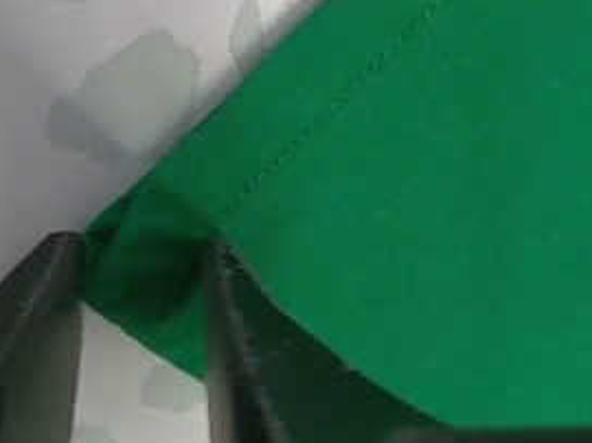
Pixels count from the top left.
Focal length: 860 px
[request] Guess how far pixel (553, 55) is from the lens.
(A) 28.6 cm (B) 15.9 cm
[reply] (B)
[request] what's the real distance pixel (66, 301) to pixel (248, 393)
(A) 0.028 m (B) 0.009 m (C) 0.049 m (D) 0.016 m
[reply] (C)
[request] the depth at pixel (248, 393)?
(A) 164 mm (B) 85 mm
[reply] (B)
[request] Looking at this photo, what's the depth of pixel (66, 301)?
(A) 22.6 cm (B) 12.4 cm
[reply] (B)
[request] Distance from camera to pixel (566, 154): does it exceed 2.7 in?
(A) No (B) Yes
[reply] (B)
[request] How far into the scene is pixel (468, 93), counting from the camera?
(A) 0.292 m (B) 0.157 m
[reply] (B)
